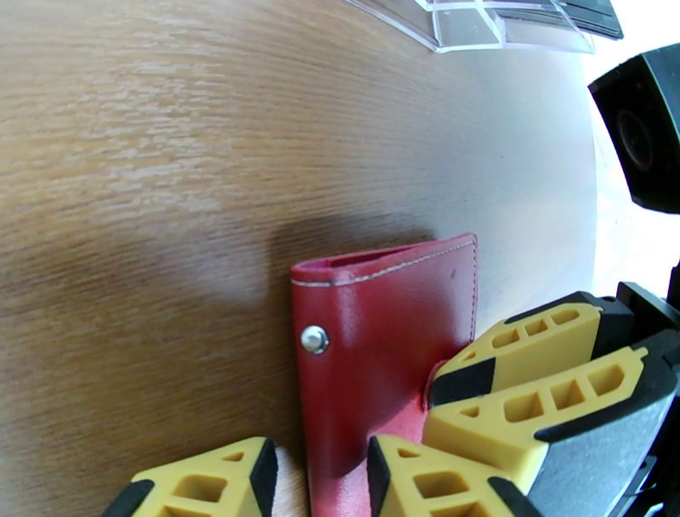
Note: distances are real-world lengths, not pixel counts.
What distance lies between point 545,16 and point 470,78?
52 mm

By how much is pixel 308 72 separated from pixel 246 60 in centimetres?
1.7

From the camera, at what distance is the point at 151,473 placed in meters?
0.064

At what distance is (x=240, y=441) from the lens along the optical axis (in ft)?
0.272

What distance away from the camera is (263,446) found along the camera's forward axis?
0.272ft

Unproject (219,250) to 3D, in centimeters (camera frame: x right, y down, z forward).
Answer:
(-2.2, -0.4, 7.3)

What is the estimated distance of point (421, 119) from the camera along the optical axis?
0.108 metres

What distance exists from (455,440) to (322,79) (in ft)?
0.314

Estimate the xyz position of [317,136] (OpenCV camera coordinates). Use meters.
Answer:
(-0.002, -0.032, 0.084)

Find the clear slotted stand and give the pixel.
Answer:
(476, 21)

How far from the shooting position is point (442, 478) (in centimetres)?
6.5

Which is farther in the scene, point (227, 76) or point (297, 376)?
point (297, 376)

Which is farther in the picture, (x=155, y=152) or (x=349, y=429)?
(x=349, y=429)

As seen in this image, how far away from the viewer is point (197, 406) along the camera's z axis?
74 mm

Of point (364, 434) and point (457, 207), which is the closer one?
point (364, 434)

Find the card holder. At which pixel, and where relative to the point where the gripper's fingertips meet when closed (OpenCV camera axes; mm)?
(383,341), offset (12, -30, -1)

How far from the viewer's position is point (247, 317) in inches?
3.13

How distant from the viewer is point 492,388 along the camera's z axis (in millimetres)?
100

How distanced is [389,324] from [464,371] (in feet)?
0.114
